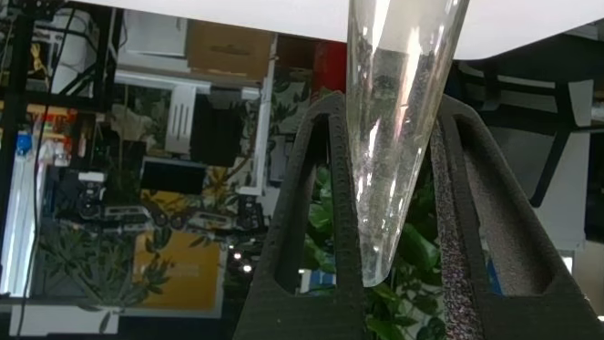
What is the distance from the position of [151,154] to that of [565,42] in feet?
6.284

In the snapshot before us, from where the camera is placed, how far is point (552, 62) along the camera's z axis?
5.986 feet

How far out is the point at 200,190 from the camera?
289.3 centimetres

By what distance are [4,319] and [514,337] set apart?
4246 millimetres

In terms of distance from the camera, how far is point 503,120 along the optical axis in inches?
79.81

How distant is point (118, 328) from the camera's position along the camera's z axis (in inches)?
156.70

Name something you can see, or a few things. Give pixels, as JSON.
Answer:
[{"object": "clear test tube", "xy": [402, 85]}]

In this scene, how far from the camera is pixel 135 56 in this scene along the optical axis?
258.0 cm

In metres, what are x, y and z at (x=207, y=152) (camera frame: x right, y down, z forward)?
(-0.454, -0.089, 2.903)

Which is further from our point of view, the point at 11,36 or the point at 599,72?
the point at 11,36

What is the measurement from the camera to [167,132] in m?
2.874

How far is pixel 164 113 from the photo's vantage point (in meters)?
2.895

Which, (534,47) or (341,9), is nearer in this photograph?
(341,9)

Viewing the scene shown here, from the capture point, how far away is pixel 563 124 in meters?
2.098

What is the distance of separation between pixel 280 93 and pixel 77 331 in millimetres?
1995

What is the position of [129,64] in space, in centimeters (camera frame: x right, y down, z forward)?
(-75.1, -46.8, 261.4)

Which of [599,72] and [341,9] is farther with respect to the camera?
[599,72]

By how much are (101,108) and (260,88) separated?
85.8cm
